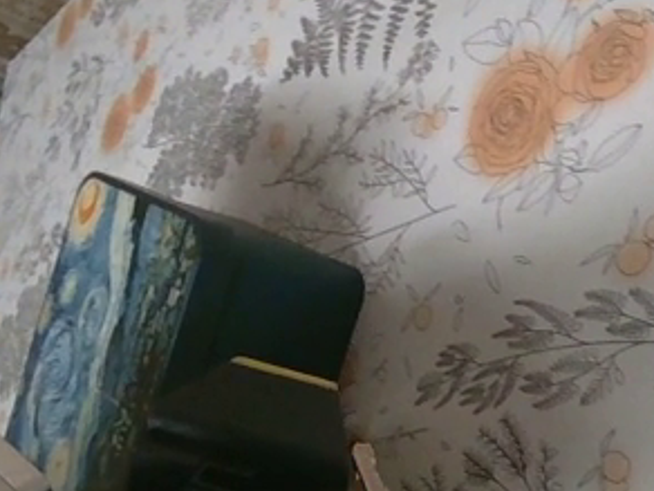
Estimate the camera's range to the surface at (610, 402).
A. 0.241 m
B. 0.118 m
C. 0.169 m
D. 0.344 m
A
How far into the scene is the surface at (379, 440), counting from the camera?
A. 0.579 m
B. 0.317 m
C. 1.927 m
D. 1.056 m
B
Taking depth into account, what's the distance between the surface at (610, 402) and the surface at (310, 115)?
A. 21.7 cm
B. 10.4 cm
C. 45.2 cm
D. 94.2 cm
A
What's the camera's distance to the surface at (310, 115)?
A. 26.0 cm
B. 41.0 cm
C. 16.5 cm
B
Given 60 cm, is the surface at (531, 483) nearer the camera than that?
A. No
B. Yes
B
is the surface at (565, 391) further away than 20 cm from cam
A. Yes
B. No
A
